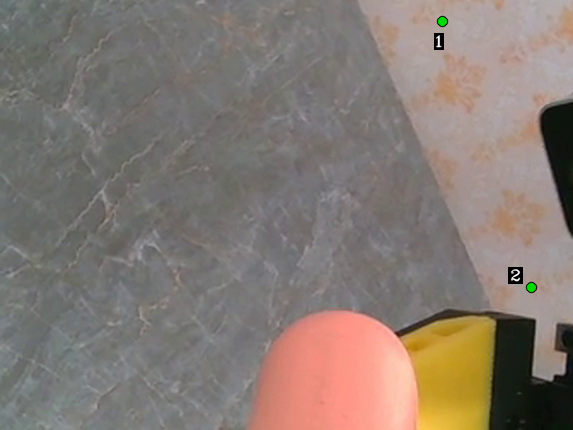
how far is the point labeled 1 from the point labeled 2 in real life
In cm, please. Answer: Close to 27.2 cm.
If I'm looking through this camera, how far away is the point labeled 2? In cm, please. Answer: Its depth is about 65.8 cm.
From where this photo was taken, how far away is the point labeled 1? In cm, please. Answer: Looks like 63.9 cm.
